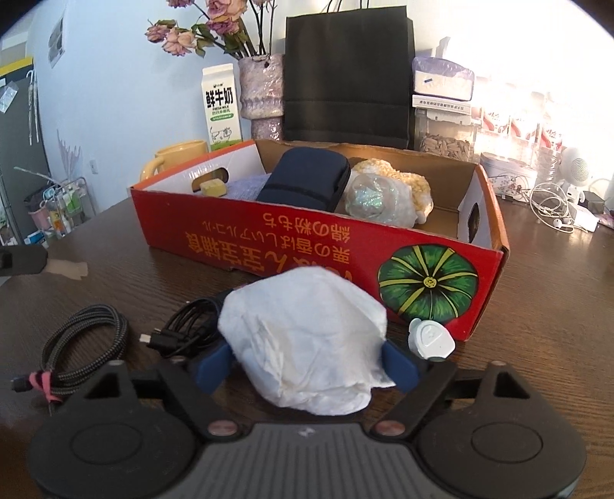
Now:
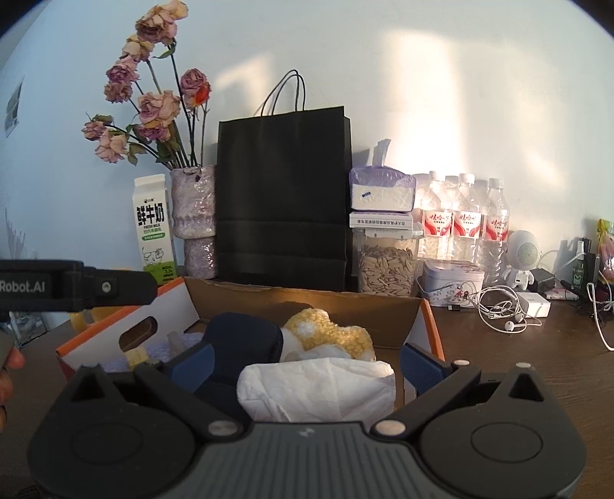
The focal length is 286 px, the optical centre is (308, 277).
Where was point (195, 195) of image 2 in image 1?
[264, 79]
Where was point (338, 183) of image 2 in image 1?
[402, 69]
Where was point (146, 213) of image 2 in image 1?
[215, 97]
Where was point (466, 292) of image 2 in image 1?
[519, 186]
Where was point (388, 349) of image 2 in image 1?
[445, 211]
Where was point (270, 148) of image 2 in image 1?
[337, 39]
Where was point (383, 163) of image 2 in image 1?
[443, 56]
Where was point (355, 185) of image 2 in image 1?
[418, 71]
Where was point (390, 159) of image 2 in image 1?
[450, 54]
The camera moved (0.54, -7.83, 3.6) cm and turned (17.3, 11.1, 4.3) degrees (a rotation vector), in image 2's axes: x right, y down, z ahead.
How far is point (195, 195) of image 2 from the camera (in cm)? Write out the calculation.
Match in image 1: (264, 79)
Lens distortion: too large to triangulate
Depth: about 52.2 cm
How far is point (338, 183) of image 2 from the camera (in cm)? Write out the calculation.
Match in image 1: (402, 69)
Lens distortion: too large to triangulate
Depth: about 44.8 cm
